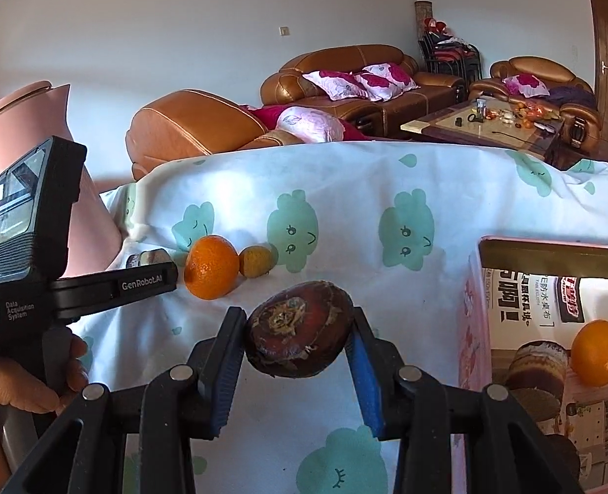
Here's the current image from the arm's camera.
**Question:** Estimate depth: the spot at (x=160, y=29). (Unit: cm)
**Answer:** 160.4cm

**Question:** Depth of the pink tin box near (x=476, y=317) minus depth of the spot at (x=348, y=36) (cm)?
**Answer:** -253.8cm

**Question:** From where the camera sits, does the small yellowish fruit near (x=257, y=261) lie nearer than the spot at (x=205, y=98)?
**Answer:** Yes

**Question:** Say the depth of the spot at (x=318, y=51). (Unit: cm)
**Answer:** 238.0cm

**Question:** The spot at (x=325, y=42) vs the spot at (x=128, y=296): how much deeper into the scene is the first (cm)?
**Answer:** 240.1cm

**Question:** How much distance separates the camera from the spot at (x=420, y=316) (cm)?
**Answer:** 17.7cm

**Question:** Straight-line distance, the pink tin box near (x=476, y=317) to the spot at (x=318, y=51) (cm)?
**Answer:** 290.8cm

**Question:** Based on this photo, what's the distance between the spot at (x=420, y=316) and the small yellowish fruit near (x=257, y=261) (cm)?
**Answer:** 12.4cm

